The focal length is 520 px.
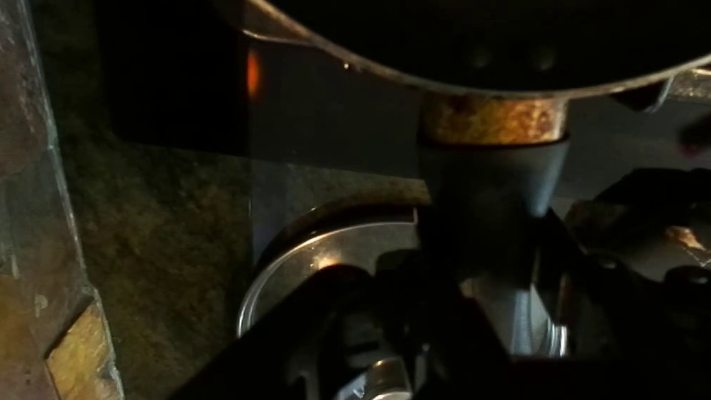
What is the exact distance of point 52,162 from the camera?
26.2 cm

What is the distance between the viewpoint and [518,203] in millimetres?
140

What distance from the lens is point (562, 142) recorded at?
0.135 meters

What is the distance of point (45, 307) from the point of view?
0.901ft

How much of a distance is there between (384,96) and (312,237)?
0.085 m

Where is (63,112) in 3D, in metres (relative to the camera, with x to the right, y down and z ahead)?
(-0.137, -0.042, 0.253)

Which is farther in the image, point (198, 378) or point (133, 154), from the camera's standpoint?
point (133, 154)

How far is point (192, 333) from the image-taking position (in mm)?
332

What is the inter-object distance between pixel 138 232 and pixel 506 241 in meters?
0.216

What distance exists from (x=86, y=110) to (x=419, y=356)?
0.704 feet

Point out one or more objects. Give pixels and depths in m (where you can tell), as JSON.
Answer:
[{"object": "glass lid", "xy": [332, 249]}, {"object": "pan", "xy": [532, 6], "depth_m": 0.140}]

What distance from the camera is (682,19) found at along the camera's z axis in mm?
120

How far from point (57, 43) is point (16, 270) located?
0.105 m

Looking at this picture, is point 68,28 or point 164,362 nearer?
point 68,28

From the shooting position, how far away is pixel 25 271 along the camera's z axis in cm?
25.6

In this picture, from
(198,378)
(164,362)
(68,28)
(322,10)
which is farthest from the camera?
(164,362)

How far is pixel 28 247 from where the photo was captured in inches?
10.02

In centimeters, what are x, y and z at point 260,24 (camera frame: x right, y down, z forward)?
(-3.5, -6.4, 19.2)
